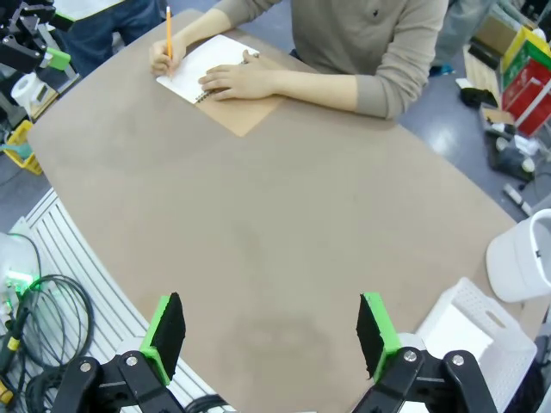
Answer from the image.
1. For this image, is the camera closer to the floor located at (19, 191) or not, when compared with the paper located at (454, 330)? Return a boolean.
false
2. For this image, is the camera closer to the surface at (359, 280) or not, when compared with the surface at (24, 201)? Return a boolean.
true
3. For this image, is the camera closer to the surface at (493, 378) or not, when compared with the surface at (10, 130)? Return a boolean.
true
4. For this image, is the camera closer to the surface at (519, 298) or not, when compared with the surface at (505, 176)? Return a boolean.
true
5. The surface at (47, 187) — depth, in metres? No need to be exact.
About 1.5 m.
